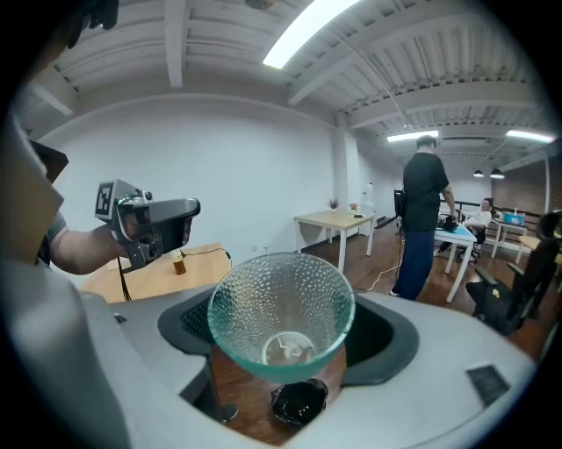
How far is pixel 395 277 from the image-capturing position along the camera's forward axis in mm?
1344

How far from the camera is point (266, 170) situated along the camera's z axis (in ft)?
6.10

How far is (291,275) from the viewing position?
89mm

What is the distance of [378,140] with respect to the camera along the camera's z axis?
10.476 feet

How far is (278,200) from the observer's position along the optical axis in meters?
2.04

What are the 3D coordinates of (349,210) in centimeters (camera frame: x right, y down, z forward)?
(143.7, -25.5, 259.8)

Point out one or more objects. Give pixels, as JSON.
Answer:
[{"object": "cup", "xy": [281, 307]}, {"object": "bin", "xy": [299, 403]}]

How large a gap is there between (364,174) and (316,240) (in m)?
2.37

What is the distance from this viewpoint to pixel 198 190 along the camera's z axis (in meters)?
1.45

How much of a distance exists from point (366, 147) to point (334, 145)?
1.50 meters

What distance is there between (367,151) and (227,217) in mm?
4012

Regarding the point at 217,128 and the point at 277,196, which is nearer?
the point at 217,128

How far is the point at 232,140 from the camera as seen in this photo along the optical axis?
5.034 feet

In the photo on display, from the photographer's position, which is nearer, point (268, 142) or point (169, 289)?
point (169, 289)

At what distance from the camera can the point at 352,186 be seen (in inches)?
102.88

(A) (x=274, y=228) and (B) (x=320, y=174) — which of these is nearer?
(A) (x=274, y=228)

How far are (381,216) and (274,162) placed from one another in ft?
13.78

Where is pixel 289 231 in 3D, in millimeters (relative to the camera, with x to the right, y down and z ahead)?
(132, 152, 2230)
